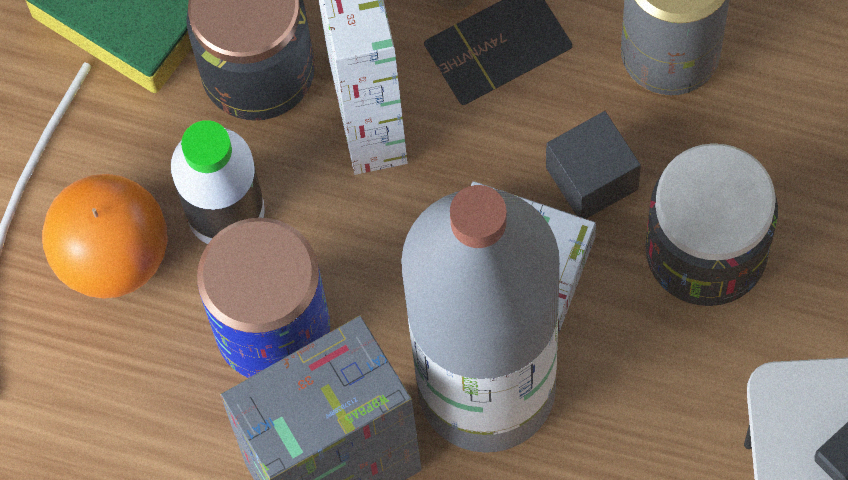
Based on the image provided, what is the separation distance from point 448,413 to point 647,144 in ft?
0.816

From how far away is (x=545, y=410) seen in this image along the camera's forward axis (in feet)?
5.559

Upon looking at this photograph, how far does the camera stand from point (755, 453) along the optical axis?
1.570m

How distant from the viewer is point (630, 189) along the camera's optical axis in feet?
5.772

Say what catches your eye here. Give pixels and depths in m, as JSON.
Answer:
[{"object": "bottle", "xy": [483, 317], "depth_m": 1.483}, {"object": "can", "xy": [261, 293], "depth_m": 1.637}]

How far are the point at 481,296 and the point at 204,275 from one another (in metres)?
0.236

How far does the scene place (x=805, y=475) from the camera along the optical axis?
61.58 inches

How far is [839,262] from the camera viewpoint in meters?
1.746

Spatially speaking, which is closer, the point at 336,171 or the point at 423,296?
the point at 423,296

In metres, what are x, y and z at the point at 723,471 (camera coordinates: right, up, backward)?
(0.188, -0.145, -1.701)

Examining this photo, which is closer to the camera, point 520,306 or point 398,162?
point 520,306

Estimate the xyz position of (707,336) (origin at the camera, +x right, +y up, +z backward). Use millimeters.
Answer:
(181, -62, -1732)

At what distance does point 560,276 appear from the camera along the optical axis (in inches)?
67.69

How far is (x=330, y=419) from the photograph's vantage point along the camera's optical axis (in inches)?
61.40

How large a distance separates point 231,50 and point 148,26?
0.350 feet

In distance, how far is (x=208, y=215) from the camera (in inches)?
67.37

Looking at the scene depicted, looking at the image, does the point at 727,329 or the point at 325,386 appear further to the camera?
the point at 727,329

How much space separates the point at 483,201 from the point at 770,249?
0.370 metres
